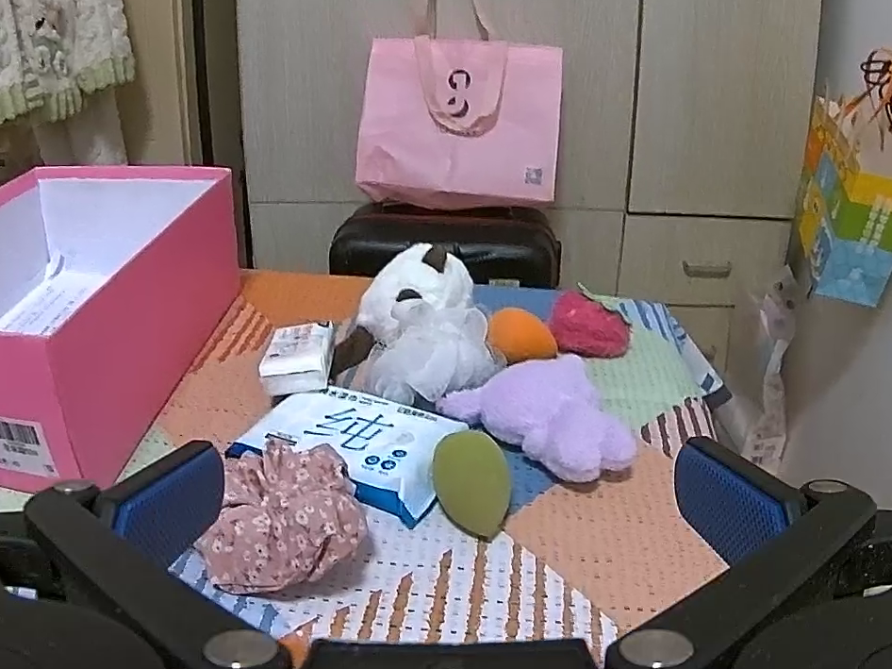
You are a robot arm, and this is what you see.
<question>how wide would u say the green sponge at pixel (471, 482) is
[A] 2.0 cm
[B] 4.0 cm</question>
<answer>B</answer>
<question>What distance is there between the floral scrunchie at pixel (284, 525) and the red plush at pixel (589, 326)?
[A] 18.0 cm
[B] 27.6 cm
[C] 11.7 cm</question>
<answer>B</answer>
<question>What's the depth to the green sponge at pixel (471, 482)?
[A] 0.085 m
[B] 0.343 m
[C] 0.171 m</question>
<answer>B</answer>
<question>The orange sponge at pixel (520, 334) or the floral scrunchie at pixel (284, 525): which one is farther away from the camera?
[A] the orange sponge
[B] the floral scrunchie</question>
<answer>A</answer>
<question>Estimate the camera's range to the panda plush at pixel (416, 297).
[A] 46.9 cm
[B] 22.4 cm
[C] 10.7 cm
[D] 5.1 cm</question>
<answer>A</answer>
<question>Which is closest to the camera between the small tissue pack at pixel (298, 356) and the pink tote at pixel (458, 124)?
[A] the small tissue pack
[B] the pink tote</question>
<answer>A</answer>
